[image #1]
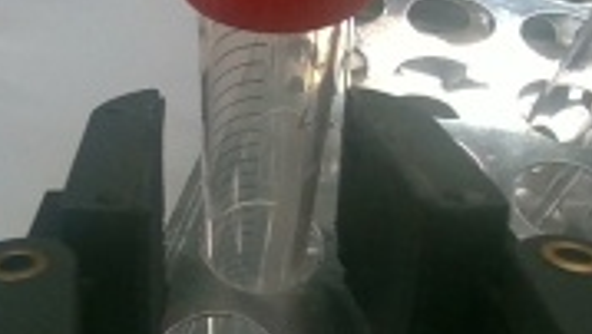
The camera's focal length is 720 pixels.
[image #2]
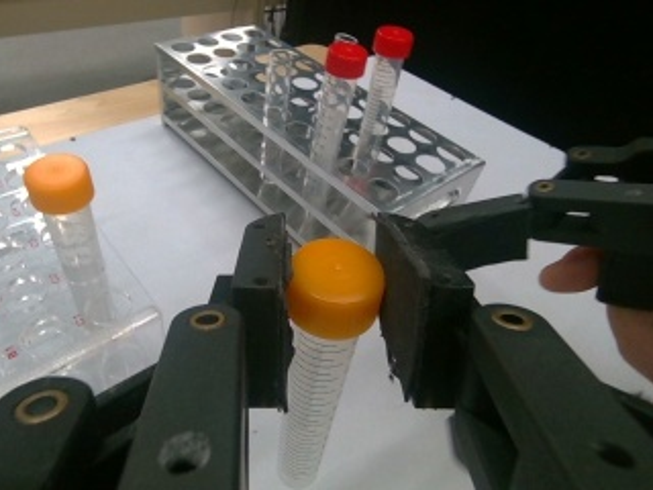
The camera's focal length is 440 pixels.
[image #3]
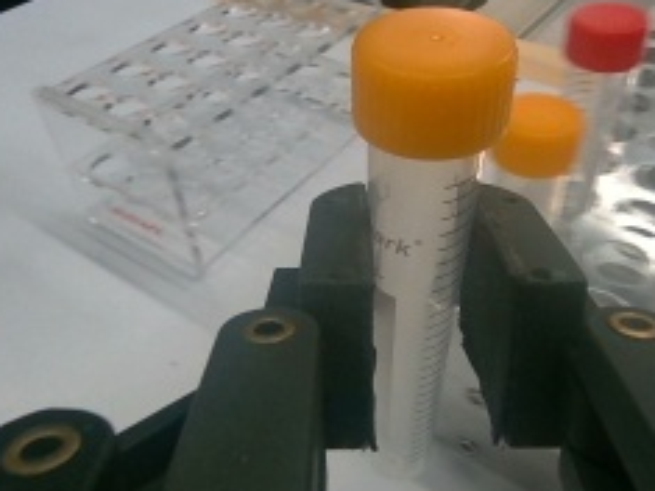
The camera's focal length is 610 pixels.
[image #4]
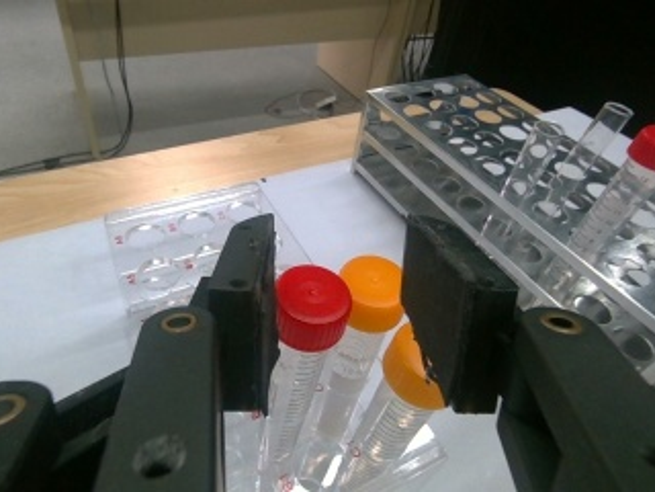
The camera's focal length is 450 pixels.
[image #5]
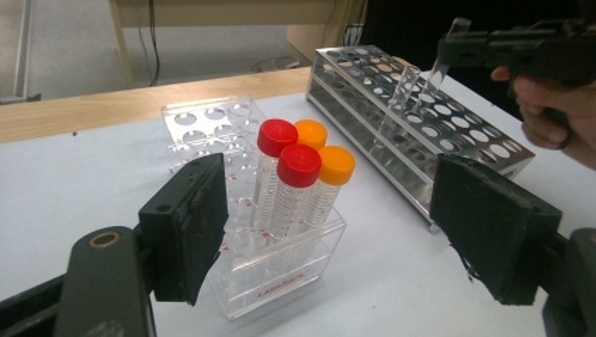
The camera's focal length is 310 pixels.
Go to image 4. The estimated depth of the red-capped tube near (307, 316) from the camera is 107 mm.
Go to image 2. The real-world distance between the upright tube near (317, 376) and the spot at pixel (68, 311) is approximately 115 mm.
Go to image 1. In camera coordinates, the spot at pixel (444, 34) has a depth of 159 mm.
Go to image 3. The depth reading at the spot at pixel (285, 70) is 275 mm.
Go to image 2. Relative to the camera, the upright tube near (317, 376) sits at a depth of 100 mm.
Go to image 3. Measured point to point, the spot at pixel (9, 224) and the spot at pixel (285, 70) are 162 mm apart.
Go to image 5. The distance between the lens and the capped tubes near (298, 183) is 145 mm.
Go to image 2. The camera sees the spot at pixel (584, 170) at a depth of 182 mm.
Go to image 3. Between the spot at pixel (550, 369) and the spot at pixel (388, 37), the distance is 46 mm.
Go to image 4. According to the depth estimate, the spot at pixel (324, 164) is 382 mm from the camera.
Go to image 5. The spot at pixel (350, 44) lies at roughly 1843 mm from the camera.
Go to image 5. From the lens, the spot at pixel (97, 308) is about 47 mm away.
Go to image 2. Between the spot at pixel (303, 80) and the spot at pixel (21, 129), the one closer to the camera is the spot at pixel (21, 129).
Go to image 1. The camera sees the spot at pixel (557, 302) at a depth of 68 mm.
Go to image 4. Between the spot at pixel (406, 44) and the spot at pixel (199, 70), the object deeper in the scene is the spot at pixel (199, 70).
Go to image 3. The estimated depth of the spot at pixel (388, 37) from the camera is 67 mm.
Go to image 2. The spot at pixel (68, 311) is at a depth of 161 mm.
